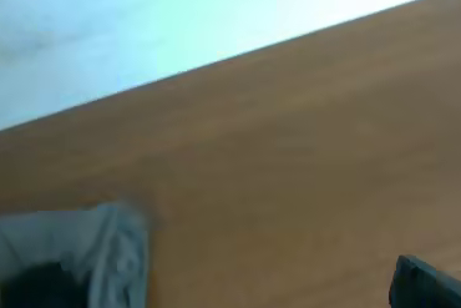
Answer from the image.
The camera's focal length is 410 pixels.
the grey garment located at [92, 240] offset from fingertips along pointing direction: 0.271 meters.
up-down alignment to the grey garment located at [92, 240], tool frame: Down by 0.219 meters.
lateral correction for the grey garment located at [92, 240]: Left.
